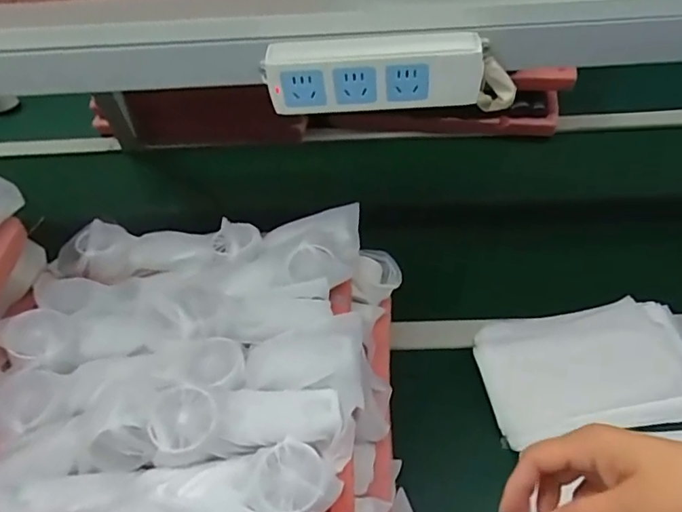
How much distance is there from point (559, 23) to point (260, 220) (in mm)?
575

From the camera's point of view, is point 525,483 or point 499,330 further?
point 499,330

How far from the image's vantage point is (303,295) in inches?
21.57

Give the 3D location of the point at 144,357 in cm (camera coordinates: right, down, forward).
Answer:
(-18.6, 9.6, 52.0)

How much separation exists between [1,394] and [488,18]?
20.72 inches

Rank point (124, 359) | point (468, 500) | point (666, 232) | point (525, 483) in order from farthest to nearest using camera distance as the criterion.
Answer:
point (666, 232)
point (468, 500)
point (124, 359)
point (525, 483)

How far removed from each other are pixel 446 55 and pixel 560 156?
0.688 m

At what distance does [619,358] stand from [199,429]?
521 millimetres

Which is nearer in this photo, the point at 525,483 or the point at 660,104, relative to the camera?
the point at 525,483

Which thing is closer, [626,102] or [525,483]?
[525,483]

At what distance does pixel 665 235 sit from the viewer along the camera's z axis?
791mm

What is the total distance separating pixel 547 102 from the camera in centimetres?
95.5

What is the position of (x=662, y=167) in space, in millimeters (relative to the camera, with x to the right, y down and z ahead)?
(643, -176, 1030)

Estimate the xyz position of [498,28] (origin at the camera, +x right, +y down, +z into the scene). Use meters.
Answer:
(0.126, -0.182, 0.414)

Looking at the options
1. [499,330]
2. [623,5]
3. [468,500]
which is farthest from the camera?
[499,330]

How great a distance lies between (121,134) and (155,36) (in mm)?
665

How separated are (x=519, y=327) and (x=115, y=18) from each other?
0.593m

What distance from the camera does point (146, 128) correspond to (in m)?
1.015

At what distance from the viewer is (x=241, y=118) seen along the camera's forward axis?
96.0 centimetres

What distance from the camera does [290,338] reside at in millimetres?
507

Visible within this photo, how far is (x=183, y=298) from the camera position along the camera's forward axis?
52.0cm

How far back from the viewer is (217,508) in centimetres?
42.4

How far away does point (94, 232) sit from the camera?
0.625 metres
